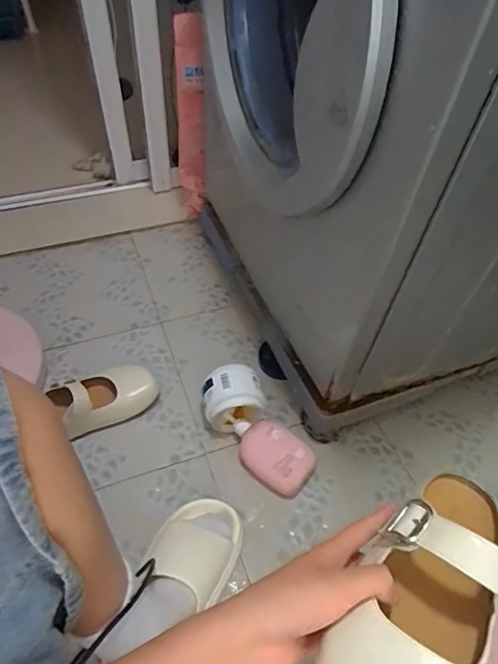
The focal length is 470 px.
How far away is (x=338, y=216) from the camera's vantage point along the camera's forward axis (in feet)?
1.802

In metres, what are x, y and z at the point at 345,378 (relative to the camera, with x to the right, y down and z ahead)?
(0.141, 0.069, 0.684)

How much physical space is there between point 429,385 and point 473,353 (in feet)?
0.284

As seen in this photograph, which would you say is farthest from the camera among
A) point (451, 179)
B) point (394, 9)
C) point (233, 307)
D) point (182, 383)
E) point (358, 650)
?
point (233, 307)

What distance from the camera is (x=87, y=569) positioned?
1.287ft

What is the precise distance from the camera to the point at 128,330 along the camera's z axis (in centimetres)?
94.2

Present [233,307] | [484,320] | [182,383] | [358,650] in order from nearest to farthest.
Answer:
[358,650]
[484,320]
[182,383]
[233,307]

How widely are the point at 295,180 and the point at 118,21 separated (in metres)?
0.768

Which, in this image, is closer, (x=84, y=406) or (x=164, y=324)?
(x=84, y=406)

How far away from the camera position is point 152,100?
1.111 metres

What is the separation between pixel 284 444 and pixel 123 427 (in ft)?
0.910

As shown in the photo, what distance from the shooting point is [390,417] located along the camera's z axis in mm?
849

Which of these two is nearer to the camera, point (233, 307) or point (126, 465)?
point (126, 465)

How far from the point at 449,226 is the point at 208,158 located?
2.375ft

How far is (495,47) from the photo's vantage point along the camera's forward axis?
1.082ft

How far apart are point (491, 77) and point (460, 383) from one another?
0.644 meters

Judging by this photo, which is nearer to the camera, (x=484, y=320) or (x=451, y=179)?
(x=451, y=179)

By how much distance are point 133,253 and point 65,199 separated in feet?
0.867

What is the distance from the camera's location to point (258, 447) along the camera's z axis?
2.449 feet

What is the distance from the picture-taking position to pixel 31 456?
31.8cm

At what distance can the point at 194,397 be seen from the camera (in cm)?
84.1

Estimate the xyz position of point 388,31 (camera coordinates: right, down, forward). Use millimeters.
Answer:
(112, -242, 376)

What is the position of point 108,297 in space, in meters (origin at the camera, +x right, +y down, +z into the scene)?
(-0.295, -0.072, 0.982)
